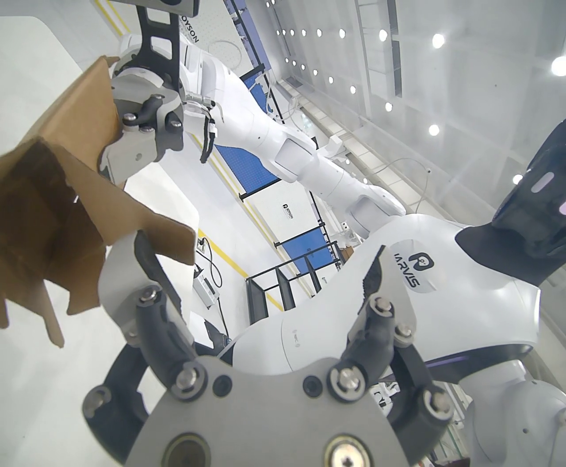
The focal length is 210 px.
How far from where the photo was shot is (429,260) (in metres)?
0.331

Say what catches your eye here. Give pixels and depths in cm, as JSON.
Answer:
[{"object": "white partition panel", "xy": [283, 195], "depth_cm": 377.7}]

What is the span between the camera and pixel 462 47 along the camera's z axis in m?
2.449

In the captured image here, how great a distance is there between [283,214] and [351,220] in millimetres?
3534

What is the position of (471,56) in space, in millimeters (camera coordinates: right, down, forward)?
(2603, -2339, 2413)

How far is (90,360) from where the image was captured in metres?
0.258

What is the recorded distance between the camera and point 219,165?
3.269 meters

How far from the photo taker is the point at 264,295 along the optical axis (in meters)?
2.545

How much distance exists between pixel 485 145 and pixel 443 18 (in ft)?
6.025

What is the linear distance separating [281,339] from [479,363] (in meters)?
0.360

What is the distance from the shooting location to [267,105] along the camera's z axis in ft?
8.723

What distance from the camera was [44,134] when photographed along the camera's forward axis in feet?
0.223

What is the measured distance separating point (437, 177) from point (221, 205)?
4.128 meters

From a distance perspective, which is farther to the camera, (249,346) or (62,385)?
(249,346)

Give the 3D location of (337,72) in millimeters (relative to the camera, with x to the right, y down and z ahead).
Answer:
(1633, -4030, 5012)

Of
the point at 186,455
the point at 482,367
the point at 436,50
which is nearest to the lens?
the point at 186,455

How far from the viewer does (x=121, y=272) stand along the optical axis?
0.261ft

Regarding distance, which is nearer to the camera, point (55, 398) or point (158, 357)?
point (158, 357)
